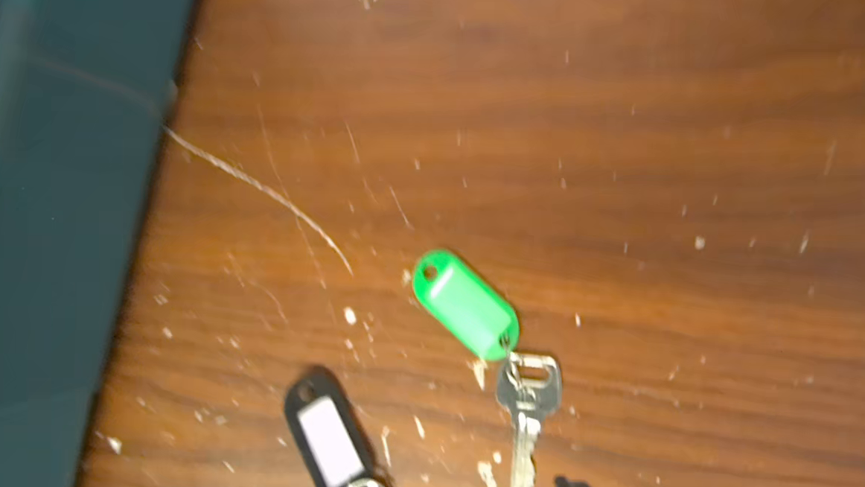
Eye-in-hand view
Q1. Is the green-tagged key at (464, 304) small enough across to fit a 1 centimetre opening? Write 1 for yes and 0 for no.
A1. 0

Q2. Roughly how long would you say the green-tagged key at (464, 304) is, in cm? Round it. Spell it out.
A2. Five centimetres

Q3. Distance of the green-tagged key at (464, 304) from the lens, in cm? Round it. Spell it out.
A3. Twenty centimetres

